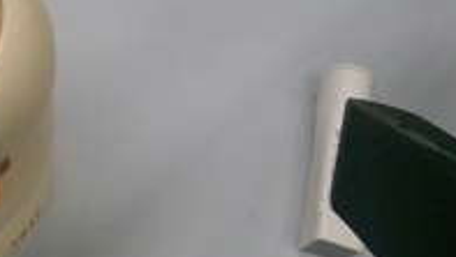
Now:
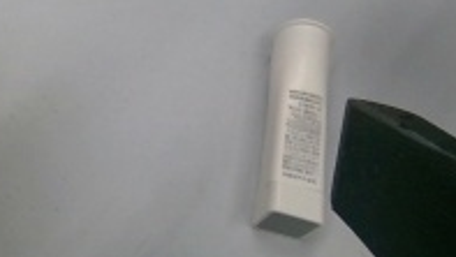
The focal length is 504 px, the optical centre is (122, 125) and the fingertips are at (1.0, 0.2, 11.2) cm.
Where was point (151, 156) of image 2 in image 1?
[210, 183]
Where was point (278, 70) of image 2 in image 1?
[324, 111]
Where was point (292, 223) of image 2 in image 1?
[335, 249]
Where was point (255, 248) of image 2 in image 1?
out of view
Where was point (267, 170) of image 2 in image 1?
[313, 201]
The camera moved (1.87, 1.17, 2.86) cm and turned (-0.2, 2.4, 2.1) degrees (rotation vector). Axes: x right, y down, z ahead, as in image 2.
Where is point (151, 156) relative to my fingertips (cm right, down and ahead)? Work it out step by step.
Match in image 1: (210, 183)
Lens distortion: small
Corrected for the turn = (210, 183) rotated by (0.2, -2.4, -2.1) degrees = (190, 178)
Shift in x = 190 - 151 = 39 px
Pixels from centre = 190 - 122 = 68 px
Depth = (focal length × move right - pixels from centre × move ahead) / shift = (504 × 1.87 - 68 × 2.86) / 39 = (942.48 - 194.48) / 39 = 748 / 39 = 19.2 cm
Right of the camera = (x - centre x) × depth / focal length = (151 - 122) × 19.2 / 504 = 1.1 cm
Down from the camera = (y - centre y) × depth / focal length = (156 - 125) × 19.2 / 504 = 1.2 cm
From the fingertips = (right, down, depth) - fingertips = (1.1, 1.2, 19.2) - (1.0, 0.2, 11.2) = (0.1, 1.0, 8.0) cm
If I closed now, would that point be between the fingertips? no
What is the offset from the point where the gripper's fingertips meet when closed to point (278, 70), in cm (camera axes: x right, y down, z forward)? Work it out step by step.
Match in image 1: (324, 111)
Lens distortion: small
Corrected for the turn = (324, 111) rotated by (0.2, -2.4, -2.1) degrees = (299, 103)
Shift in y = 103 - 70 = 33 px
Pixels from centre = 103 - 125 = -22 px
Depth = (focal length × move down - pixels from centre × move ahead) / shift = (504 × 1.17 - (-22) × 2.86) / 33 = (589.68 - (-62.92)) / 33 = 652.6 / 33 = 19.8 cm
Right of the camera = (x - centre x) × depth / focal length = (278 - 122) × 19.8 / 504 = 6.1 cm
Down from the camera = (y - centre y) × depth / focal length = (70 - 125) × 19.8 / 504 = -2.2 cm
From the fingertips = (right, down, depth) - fingertips = (6.1, -2.2, 19.8) - (1.0, 0.2, 11.2) = (5.1, -2.4, 8.6) cm
If I closed now, would that point be between the fingertips? no
